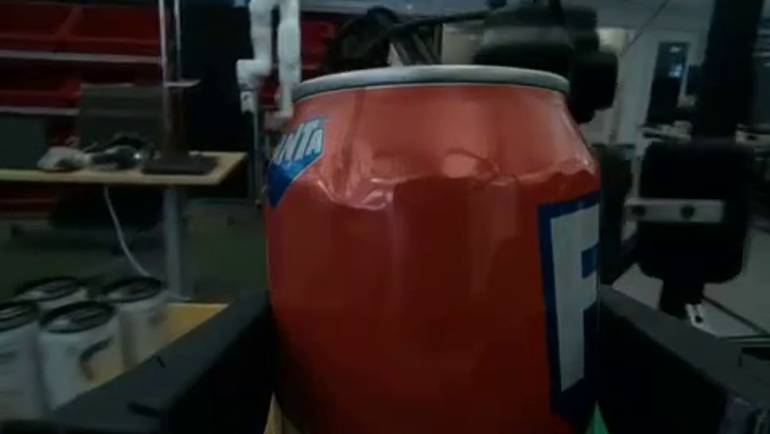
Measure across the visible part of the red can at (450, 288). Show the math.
Real size ≈ 5.5 cm
Edges: (270, 288), (596, 288)
Apparent size = 596 − 270 = 326 px
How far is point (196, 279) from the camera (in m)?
2.958
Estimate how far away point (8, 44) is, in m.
3.124
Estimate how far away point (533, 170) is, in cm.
7.9
